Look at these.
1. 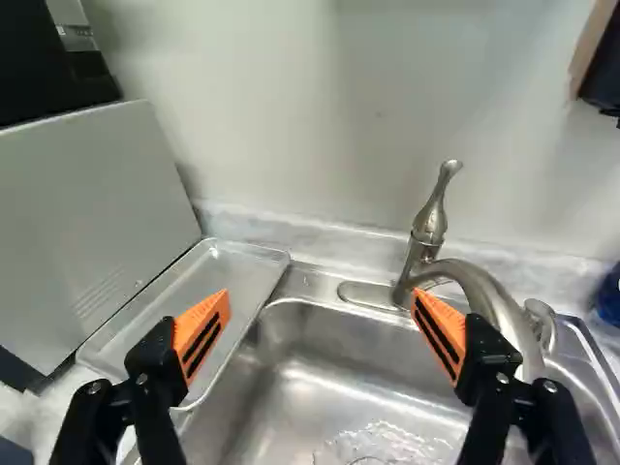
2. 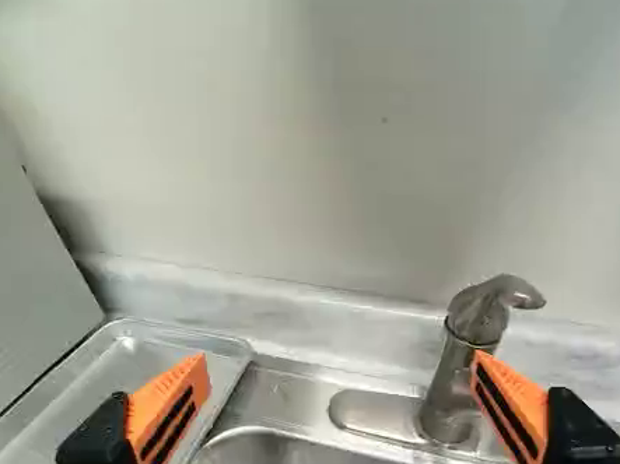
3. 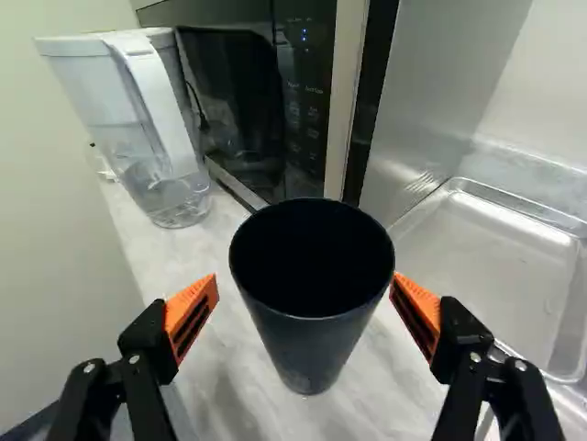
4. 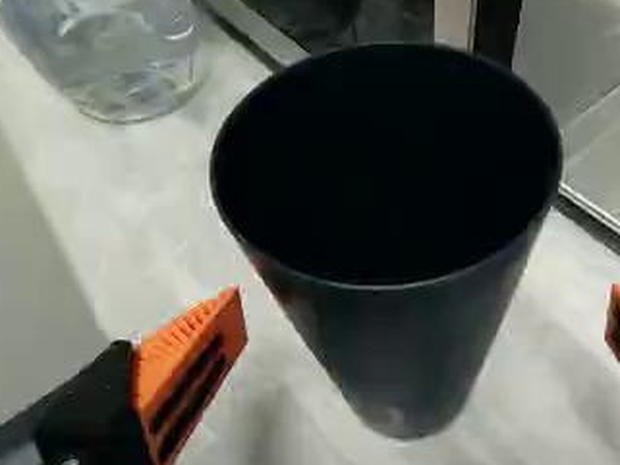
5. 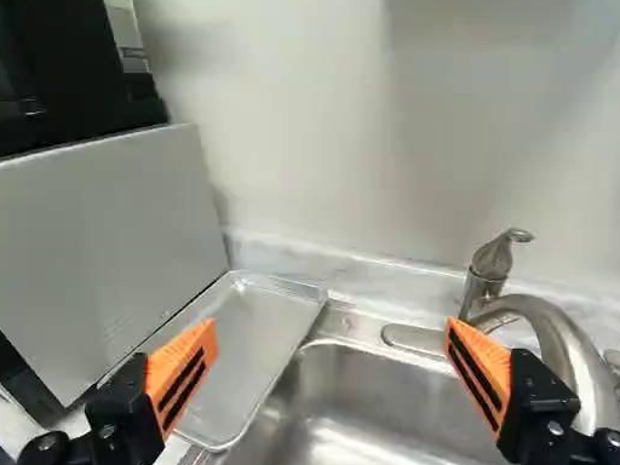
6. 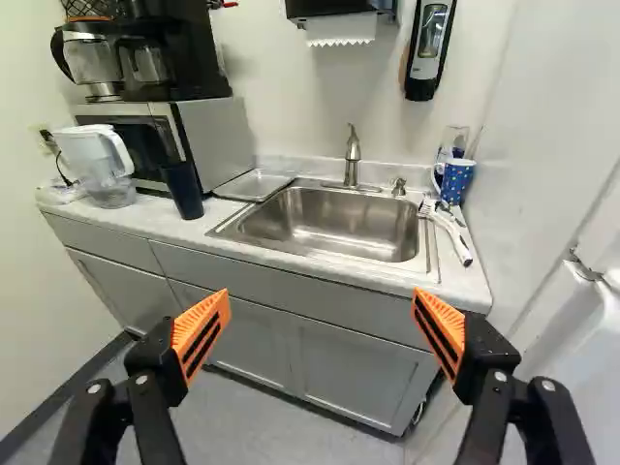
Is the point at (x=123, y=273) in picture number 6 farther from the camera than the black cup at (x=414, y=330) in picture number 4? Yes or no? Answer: Yes
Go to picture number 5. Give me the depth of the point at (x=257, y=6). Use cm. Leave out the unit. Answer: 45.9
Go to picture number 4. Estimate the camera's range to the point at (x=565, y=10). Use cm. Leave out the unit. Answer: 19.0
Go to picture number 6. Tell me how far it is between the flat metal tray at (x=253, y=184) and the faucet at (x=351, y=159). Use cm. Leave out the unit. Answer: 40.9
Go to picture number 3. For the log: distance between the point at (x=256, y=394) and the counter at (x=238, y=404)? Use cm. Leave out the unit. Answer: 1.7
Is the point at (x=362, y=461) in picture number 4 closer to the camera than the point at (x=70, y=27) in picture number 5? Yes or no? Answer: Yes
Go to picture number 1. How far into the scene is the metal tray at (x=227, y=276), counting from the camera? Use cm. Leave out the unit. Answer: 49.8
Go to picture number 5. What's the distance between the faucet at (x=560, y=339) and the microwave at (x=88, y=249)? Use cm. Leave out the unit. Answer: 50.8
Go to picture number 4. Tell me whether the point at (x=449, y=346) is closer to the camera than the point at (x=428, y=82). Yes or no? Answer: Yes
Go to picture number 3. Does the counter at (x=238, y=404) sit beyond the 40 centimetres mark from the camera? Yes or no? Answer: No
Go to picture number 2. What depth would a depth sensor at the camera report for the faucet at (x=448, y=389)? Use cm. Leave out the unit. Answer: 27.7
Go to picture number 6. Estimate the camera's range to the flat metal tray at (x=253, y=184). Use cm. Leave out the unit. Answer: 94.4
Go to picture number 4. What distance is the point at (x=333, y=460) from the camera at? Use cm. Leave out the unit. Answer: 23.1
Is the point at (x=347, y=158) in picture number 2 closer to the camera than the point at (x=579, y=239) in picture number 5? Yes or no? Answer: Yes
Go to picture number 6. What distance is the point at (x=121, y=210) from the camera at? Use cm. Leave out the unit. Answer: 78.8
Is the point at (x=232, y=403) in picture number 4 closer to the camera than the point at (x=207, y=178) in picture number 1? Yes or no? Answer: Yes
